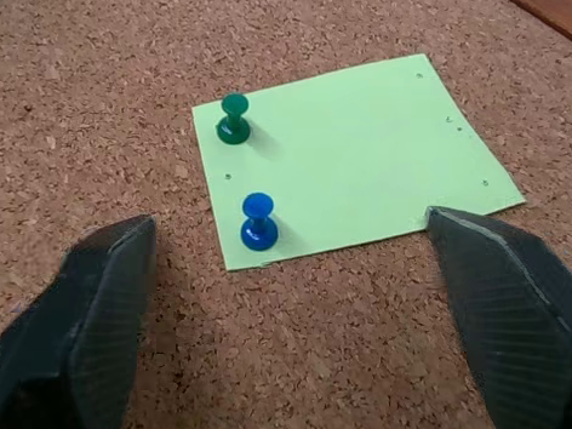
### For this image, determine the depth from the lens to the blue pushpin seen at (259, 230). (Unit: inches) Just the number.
4.2

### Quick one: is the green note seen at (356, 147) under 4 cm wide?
No

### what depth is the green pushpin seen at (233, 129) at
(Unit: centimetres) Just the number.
12.2

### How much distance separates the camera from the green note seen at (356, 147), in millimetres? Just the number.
123

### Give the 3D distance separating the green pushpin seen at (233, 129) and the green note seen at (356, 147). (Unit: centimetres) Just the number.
3.2

